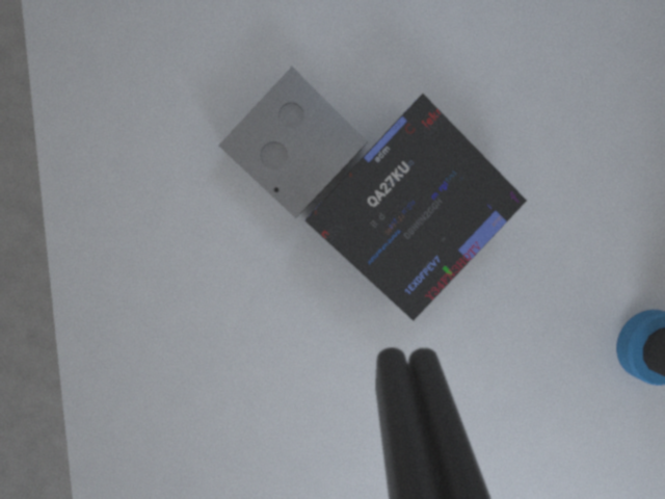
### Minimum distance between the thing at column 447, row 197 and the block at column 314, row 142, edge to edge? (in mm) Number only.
7

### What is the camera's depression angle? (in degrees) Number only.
83

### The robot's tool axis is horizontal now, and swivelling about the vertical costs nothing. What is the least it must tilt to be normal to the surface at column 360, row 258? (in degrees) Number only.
90

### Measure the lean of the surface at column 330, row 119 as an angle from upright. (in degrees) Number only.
90

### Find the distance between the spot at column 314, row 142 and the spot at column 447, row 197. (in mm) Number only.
143

